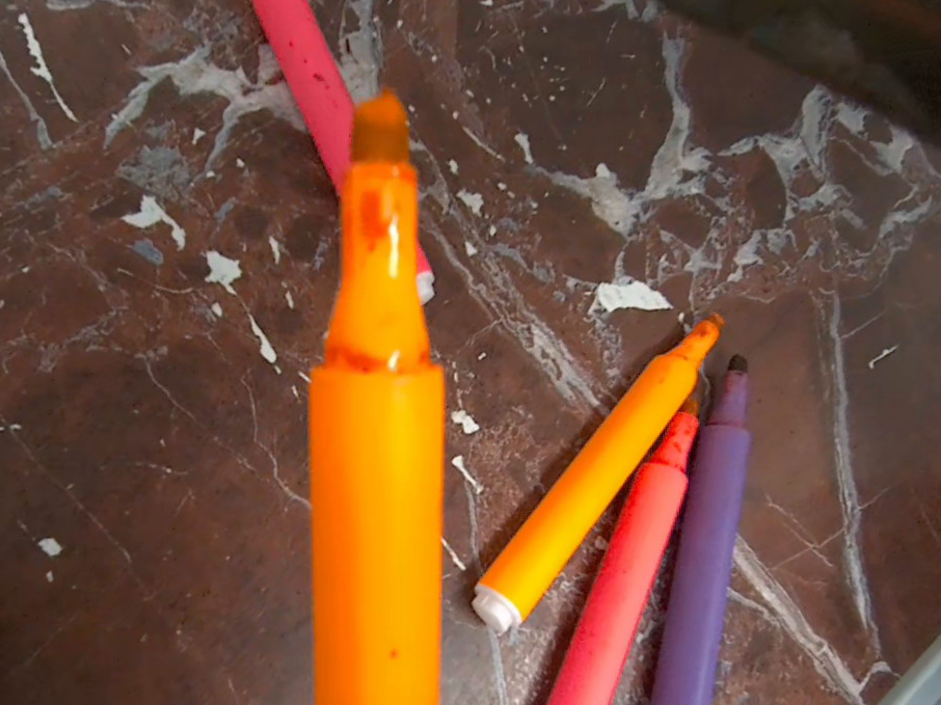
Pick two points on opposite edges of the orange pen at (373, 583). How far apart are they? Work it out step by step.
True size ≈ 1.4 cm
Edges: (313, 583), (441, 583)
Size in pixels = 441 − 313 = 128 px
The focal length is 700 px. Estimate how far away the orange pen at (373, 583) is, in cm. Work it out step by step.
Depth = focal length × true size ÷ size in pixels = 700 × 1.4 ÷ 128 = 7.7 cm
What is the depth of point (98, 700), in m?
0.174
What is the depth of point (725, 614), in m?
0.224
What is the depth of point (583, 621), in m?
0.203
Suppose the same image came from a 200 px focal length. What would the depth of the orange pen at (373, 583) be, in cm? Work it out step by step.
Depth = focal length × true size ÷ size in pixels = 200 × 1.4 ÷ 128 = 2.2 cm
